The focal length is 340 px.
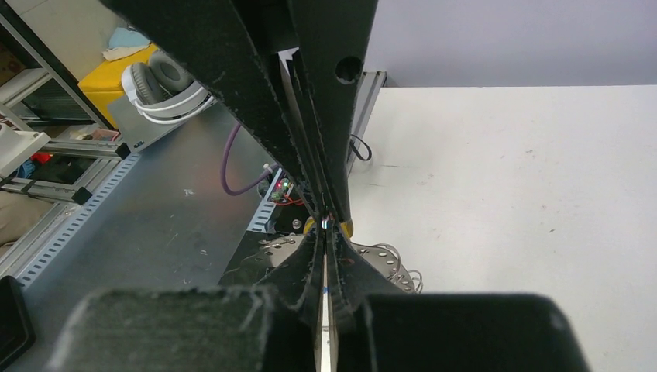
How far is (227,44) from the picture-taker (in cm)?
7.6

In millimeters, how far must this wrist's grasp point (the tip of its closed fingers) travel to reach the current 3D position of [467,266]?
299

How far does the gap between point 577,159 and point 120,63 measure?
2.625 m

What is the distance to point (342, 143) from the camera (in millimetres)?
114

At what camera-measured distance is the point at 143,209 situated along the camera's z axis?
1.937ft

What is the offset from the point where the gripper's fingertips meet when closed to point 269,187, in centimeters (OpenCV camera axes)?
(-9.7, -1.9, 40.2)

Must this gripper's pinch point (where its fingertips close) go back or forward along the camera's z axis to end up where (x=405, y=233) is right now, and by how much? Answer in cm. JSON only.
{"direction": "forward", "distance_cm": 28.9}

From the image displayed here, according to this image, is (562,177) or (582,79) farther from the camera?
(582,79)

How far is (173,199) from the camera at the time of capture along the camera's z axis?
0.588 meters

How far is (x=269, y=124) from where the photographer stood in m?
0.102

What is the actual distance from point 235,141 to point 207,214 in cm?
17.7

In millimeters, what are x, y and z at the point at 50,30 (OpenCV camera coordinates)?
(-1700, -966, 2025)

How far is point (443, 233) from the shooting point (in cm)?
42.5

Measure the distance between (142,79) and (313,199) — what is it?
0.758 metres

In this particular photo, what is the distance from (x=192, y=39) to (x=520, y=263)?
41.0 cm

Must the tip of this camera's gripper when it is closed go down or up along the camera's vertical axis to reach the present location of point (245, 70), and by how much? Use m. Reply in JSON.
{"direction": "up", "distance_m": 0.047}

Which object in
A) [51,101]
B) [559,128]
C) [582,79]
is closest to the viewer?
[559,128]

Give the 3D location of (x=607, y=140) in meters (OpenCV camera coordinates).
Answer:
(0.386, -0.067, 0.458)

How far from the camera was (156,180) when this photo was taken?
63.8 cm

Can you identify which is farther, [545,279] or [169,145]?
[169,145]

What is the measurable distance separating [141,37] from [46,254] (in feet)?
7.286

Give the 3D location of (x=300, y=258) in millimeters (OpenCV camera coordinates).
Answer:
(-9, 21, 100)

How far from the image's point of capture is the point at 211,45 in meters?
0.075

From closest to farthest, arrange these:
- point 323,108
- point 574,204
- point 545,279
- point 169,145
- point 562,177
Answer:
point 323,108
point 545,279
point 574,204
point 562,177
point 169,145

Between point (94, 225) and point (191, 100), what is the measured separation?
0.301 metres

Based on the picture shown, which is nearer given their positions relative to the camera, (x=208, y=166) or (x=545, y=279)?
(x=545, y=279)

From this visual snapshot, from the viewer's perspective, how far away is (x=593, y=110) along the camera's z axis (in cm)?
49.8
